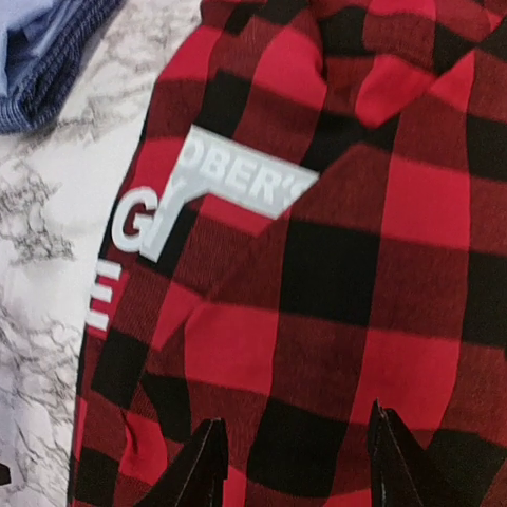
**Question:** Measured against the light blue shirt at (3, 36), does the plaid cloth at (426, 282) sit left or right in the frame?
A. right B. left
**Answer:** A

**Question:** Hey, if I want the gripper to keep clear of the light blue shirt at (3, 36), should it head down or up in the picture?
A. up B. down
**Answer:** B

